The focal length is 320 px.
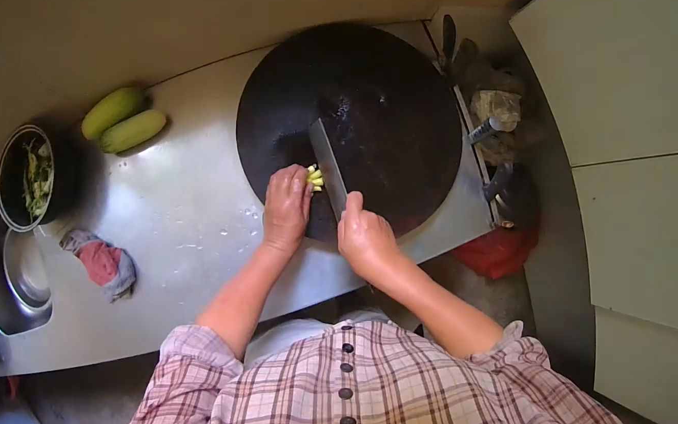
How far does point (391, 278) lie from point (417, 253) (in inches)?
10.98

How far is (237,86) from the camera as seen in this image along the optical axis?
583 mm

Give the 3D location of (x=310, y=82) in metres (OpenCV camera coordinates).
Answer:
(-0.052, -0.240, 0.553)

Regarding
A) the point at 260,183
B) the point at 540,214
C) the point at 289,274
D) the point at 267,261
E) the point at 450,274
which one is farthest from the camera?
the point at 450,274

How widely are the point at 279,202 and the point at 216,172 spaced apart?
164 mm

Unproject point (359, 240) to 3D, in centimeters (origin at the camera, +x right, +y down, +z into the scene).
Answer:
(2.6, 3.8, 41.1)

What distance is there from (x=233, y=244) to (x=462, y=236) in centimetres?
48.3

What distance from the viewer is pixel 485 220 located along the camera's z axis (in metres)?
0.668

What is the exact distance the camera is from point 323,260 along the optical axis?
589 mm

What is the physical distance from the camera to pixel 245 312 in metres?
0.398

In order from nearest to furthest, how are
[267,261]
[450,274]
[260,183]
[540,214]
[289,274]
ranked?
[267,261] < [260,183] < [289,274] < [540,214] < [450,274]

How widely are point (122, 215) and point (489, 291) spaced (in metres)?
1.756

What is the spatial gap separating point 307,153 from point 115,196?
0.402 metres

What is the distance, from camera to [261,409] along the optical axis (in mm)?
202

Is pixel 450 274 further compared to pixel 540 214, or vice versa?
pixel 450 274

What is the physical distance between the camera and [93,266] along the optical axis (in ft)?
1.529

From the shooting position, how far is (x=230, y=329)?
0.367m

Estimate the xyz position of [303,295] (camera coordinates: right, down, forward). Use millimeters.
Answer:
(-70, 164, 607)

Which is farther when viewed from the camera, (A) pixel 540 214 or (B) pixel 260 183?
(A) pixel 540 214

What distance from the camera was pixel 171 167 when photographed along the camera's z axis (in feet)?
1.768

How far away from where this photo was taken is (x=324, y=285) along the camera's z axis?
599mm

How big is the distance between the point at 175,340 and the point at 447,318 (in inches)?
12.95
